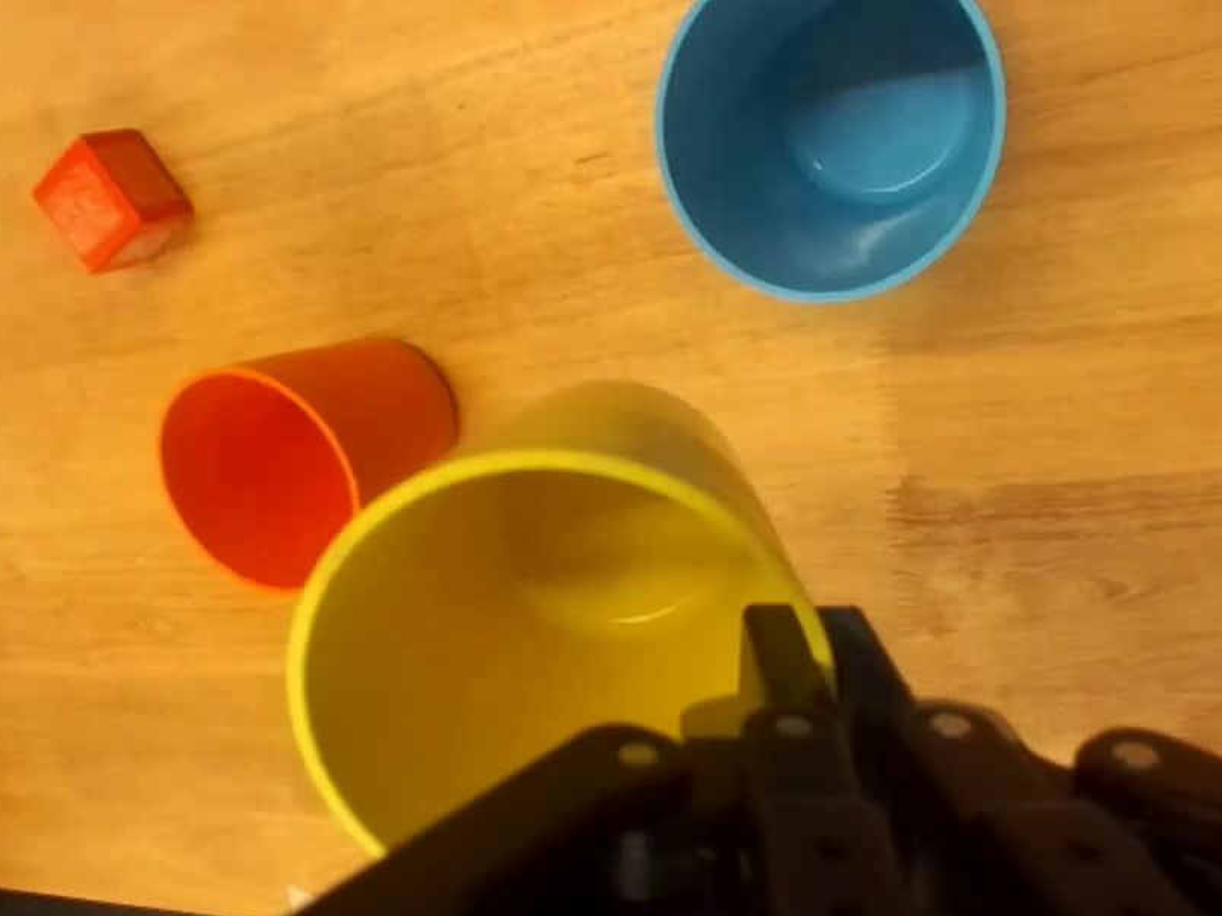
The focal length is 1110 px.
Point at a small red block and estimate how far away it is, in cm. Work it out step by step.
Pixel: (114, 202)
Opposite edges: (63, 236), (161, 162)
Size in pixels = sqrt((161 - 63)^2 + (236 - 162)^2) = 123 px
Real size: about 4.5 cm
Depth = focal length * real size / size in pixels = 1110 * 4.5 / 123 = 40.6 cm
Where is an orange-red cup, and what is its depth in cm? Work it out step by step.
Pixel: (302, 459)
Opposite edges: (191, 533), (397, 343)
Size in pixels = sqrt((397 - 191)^2 + (533 - 343)^2) = 280 px
Real size: about 9.6 cm
Depth = focal length * real size / size in pixels = 1110 * 9.6 / 280 = 38.1 cm
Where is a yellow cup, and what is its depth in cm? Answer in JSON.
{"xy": [524, 600], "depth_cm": 23.2}
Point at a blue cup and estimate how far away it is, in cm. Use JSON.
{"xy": [833, 96], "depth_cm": 31.5}
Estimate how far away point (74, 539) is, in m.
0.517
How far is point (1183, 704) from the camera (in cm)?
35.2
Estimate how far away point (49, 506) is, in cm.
51.5
